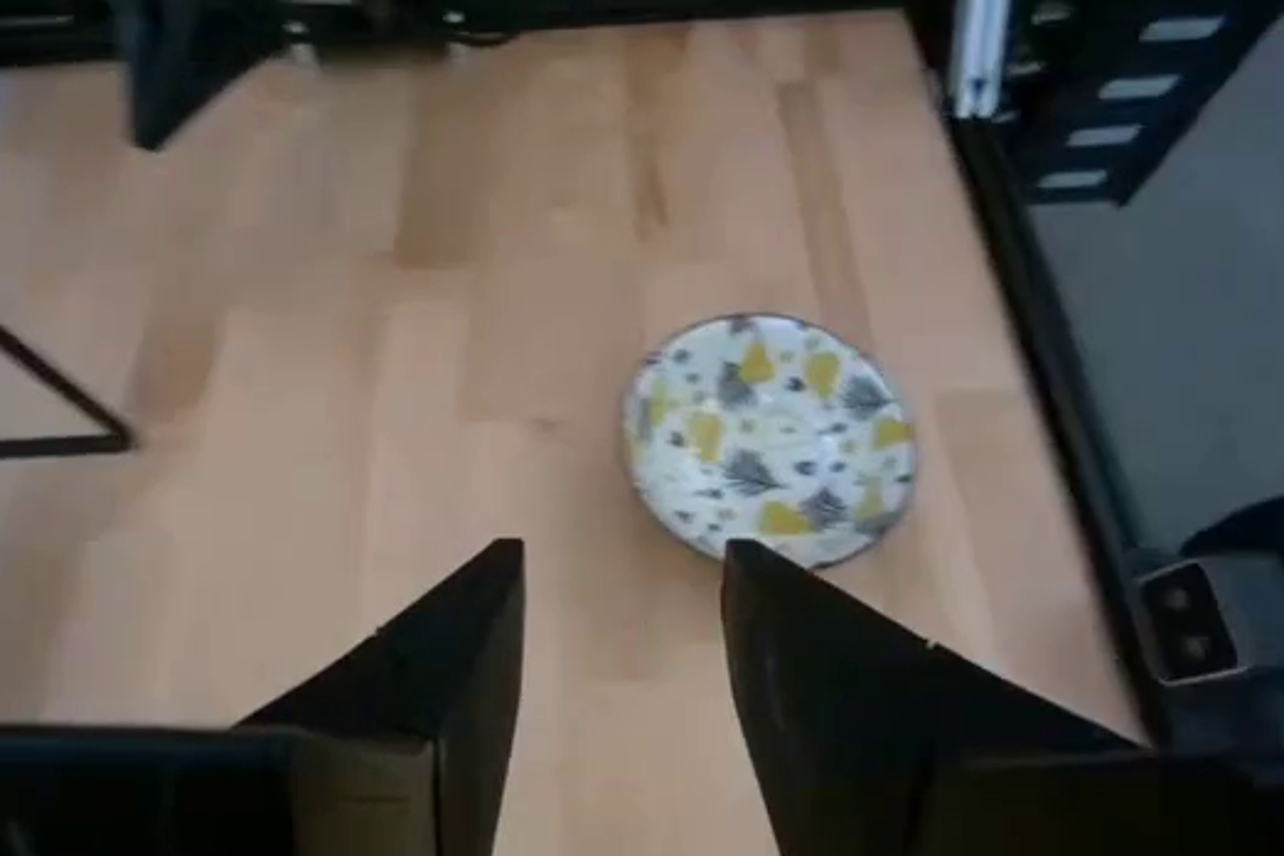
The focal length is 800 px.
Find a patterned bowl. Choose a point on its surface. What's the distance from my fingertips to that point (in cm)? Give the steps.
Where the fingertips would meet: at (609, 580), depth ≈ 11.0 cm
Patterned bowl: at (771, 456), depth ≈ 37.9 cm
Ahead = object depth − fingertip depth = 37.9 − 11.0 = 26.9 cm
Right of the fingertips ≈ 10.2 cm
Down from the fingertips ≈ -1.2 cm
Straight-line distance = √(ahead² + right² + down²) = √(26.9² + 10.2² + (-1.2)²) = 28.8 cm
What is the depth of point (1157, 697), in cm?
32.1
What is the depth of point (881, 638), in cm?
7.5
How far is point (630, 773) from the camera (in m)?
0.334
